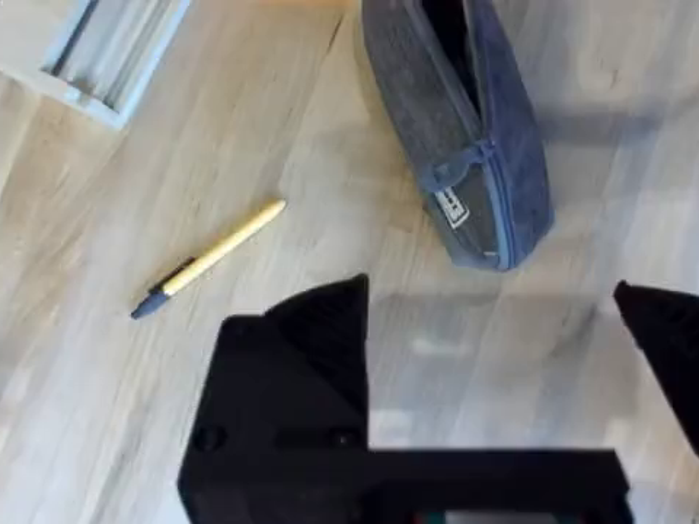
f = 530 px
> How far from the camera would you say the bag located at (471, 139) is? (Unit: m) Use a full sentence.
Measured from the camera, the bag located at (471, 139) is 0.301 metres away.
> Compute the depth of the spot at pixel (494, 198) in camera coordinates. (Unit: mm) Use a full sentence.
From where the picture was taken, the spot at pixel (494, 198) is about 304 millimetres away.
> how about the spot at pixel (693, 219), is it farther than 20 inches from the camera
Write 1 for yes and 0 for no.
0
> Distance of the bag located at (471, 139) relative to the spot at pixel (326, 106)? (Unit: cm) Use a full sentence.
Between the spot at pixel (326, 106) and the bag located at (471, 139), the distance is 15.5 centimetres.
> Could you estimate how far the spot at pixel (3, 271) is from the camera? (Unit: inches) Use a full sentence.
The distance between the lens and the spot at pixel (3, 271) is 18.0 inches.
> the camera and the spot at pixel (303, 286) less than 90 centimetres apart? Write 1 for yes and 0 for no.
1
